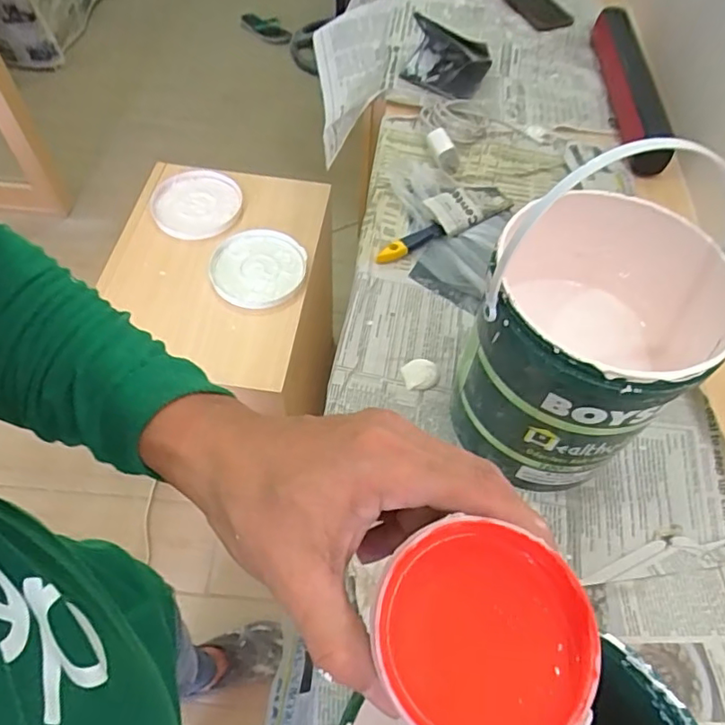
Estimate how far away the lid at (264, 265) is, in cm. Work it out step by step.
Opposite edges: (208, 269), (306, 269)
Real span ≈ 18.2 cm
Span in the image = 306 - 208 = 98 px
Focal length ≈ 570 px
Depth = focal length · real span / span in the image = 570 · 18.2 / 98 = 105.9 cm
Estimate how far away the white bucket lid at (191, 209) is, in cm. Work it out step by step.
Opposite edges: (149, 204), (242, 204)
Real span ≈ 18.6 cm
Span in the image = 242 - 149 = 93 px
Depth = focal length · real span / span in the image = 570 · 18.6 / 93 = 114.0 cm
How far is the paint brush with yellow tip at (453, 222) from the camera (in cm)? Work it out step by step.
Opposite edges: (375, 259), (510, 200)
Real span ≈ 18.0 cm
Span in the image = √((510 - 375)² + (259 - 200)²) = 147 px
Depth = focal length · real span / span in the image = 570 · 18.0 / 147 = 69.8 cm
